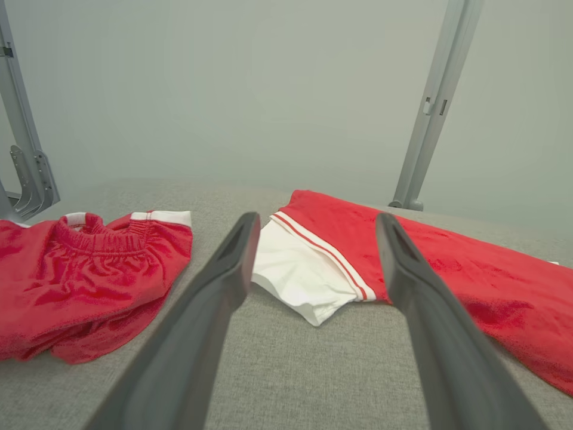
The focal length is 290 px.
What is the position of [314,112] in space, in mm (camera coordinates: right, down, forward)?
(66, -241, 676)

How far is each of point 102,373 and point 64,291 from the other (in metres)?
0.065

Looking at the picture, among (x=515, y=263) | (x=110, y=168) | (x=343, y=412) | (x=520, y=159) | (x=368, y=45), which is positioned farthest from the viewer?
(x=110, y=168)

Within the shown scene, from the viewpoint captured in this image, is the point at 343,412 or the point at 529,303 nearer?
the point at 343,412

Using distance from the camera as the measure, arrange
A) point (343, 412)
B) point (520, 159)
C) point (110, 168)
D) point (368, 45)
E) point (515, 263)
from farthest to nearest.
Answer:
point (110, 168)
point (520, 159)
point (368, 45)
point (515, 263)
point (343, 412)

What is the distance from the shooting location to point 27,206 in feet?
2.767

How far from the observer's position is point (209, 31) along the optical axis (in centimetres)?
62.2

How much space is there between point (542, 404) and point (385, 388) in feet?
0.383

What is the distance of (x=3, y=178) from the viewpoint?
79.8 centimetres

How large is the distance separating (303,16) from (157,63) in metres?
0.345

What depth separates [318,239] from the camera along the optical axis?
0.318 m

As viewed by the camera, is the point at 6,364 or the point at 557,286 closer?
the point at 6,364

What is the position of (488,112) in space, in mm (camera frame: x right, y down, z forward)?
(467, -237, 629)

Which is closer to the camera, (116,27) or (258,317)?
(258,317)

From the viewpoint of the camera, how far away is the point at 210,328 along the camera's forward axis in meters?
0.070

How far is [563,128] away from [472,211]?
27.8 centimetres

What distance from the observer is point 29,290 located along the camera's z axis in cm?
20.0

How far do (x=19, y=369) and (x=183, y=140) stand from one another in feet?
2.061

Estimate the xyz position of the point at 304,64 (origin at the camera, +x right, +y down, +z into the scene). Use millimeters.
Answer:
(41, -330, 628)

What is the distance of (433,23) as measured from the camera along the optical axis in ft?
1.823

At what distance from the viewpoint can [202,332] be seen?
0.067 meters

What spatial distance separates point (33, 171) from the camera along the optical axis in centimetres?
84.0

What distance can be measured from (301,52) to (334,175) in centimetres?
29.4
